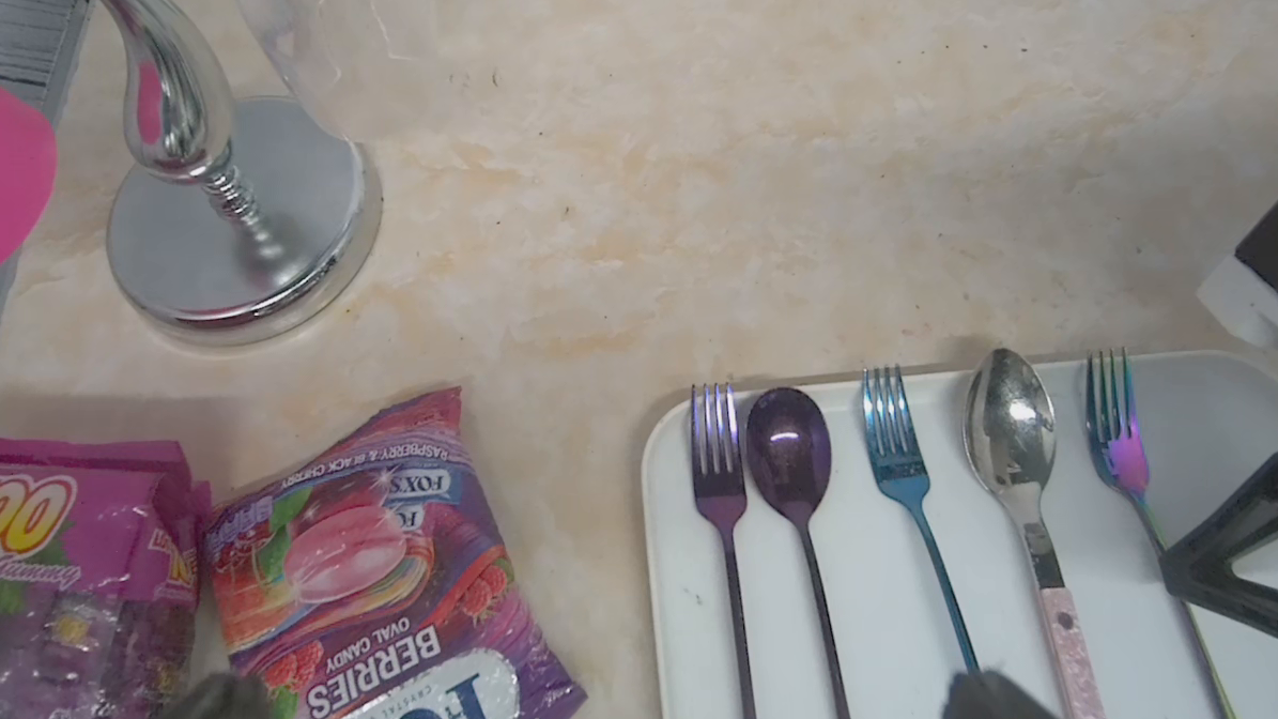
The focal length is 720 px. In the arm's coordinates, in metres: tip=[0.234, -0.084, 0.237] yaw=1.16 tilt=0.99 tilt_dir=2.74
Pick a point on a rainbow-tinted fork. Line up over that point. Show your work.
Rainbow-tinted fork: pixel (1119, 449)
Spot straight below the gripper: (591, 708)
Error right in the picture ≈ 0.235 m
Error up in the picture ≈ 0.091 m
Picture right, in the arm's axes = (cos(yaw), sin(yaw)) = (cos(1.16), sin(1.16)) = (0.399, 0.917)
Picture up, in the arm's axes = (-sin(yaw), cos(yaw)) = (-0.917, 0.399)
Move = error right * picture right + error up * picture up = 0.235 * (0.399, 0.917) + 0.091 * (-0.917, 0.399) = (0.010, 0.252) m
New position = tip + move = (0.234, -0.084) + (0.010, 0.252) = (0.244, 0.168) m
Length of the move = sqrt(0.010^2 + 0.252^2) = 0.252 m
Already lined up (within 0.02 m)? 0.252 >= 0.02, so no
